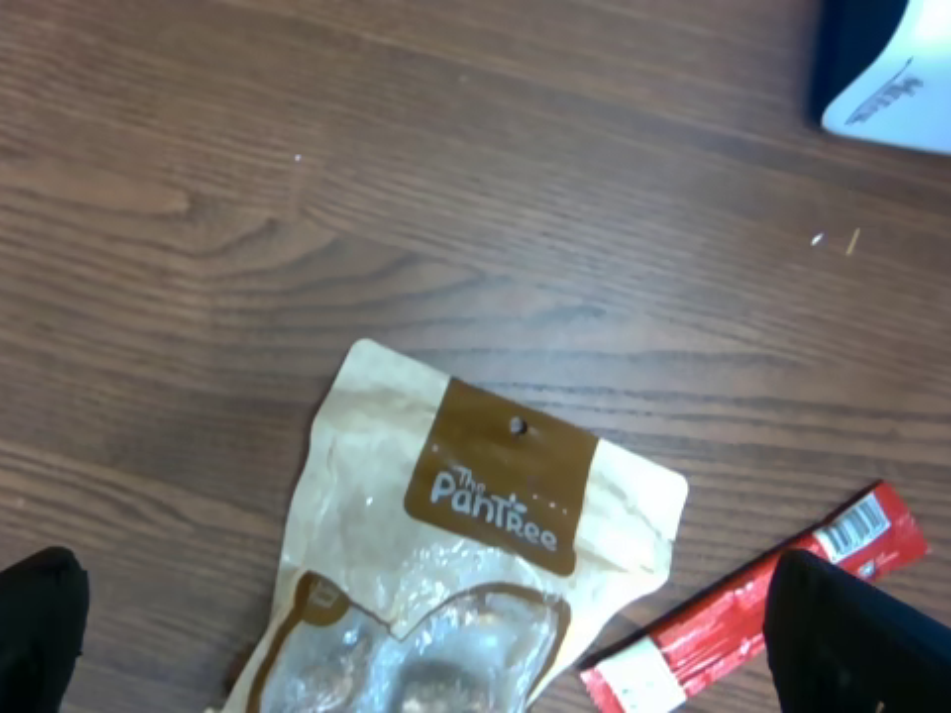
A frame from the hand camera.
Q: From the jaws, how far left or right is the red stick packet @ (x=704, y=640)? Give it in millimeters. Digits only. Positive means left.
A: -120
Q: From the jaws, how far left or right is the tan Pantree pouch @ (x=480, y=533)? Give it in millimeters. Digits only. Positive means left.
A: -24
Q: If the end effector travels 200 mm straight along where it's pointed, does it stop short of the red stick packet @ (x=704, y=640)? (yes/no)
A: No
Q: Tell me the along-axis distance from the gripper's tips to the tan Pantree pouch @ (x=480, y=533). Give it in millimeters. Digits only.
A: 120
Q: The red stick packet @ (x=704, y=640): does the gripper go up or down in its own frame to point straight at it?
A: down
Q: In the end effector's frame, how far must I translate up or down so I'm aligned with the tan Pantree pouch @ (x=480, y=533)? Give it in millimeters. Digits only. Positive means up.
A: -95
